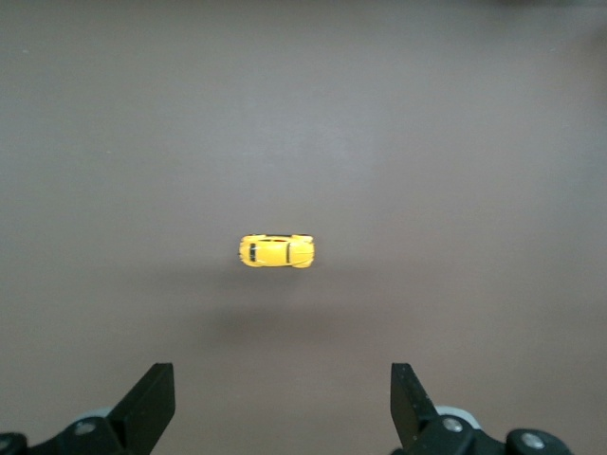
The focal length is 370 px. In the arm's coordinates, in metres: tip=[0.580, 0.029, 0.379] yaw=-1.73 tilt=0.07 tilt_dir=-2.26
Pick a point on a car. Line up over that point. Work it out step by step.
Car: at (276, 252)
Spot straight below the gripper: (284, 245)
Offset right in the picture: about -0.012 m
Offset up in the picture: about -0.010 m
Picture right, in the arm's axes = (cos(yaw), sin(yaw)) = (cos(-1.73), sin(-1.73)) = (-0.159, -0.987)
Picture up, in the arm's axes = (-sin(yaw), cos(yaw)) = (0.987, -0.159)
Move = offset right * picture right + offset up * picture up = -0.012 * (-0.159, -0.987) + (-0.010) * (0.987, -0.159) = (-0.008, 0.013) m
Goal = tip + move = (0.580, 0.029) + (-0.008, 0.013) = (0.572, 0.042) m
Distance to move = sqrt((-0.008)^2 + 0.013^2) = 0.015 m
Lined up before the move (within 0.02 m)? 0.015 < 0.02, so yes
